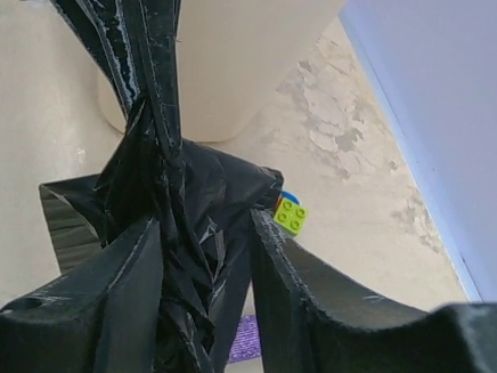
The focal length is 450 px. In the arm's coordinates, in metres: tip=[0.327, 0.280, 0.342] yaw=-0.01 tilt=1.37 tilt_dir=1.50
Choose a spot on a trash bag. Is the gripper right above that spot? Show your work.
Trash bag: pixel (211, 179)
Spot straight below the gripper: (197, 231)
Offset right in the picture ≈ 0.005 m
Offset up in the picture ≈ 0.020 m
Picture right, in the arm's axes = (cos(yaw), sin(yaw)) = (cos(-0.01), sin(-0.01)) = (1.000, -0.010)
Picture up, in the arm's axes = (-sin(yaw), cos(yaw)) = (0.010, 1.000)
Move = offset right × picture right + offset up × picture up = 0.005 × (1.000, -0.010) + 0.020 × (0.010, 1.000) = (0.005, 0.020) m
New position = tip + move = (0.327, 0.280) + (0.005, 0.020) = (0.332, 0.300) m
Distance to move = √(0.005² + 0.020²) = 0.021 m
Lined up (within 0.02 m)? 0.021 ≥ 0.02, so no
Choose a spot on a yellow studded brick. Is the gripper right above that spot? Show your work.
Yellow studded brick: pixel (290, 215)
Spot straight below the gripper: (197, 231)
Offset right in the picture ≈ 0.173 m
Offset up in the picture ≈ 0.127 m
Picture right, in the arm's axes = (cos(yaw), sin(yaw)) = (cos(-0.01), sin(-0.01)) = (1.000, -0.010)
Picture up, in the arm's axes = (-sin(yaw), cos(yaw)) = (0.010, 1.000)
Move = offset right × picture right + offset up × picture up = 0.173 × (1.000, -0.010) + 0.127 × (0.010, 1.000) = (0.174, 0.125) m
New position = tip + move = (0.327, 0.280) + (0.174, 0.125) = (0.501, 0.405) m
Distance to move = √(0.174² + 0.125²) = 0.214 m
Lined up (within 0.02 m)? 0.214 ≥ 0.02, so no
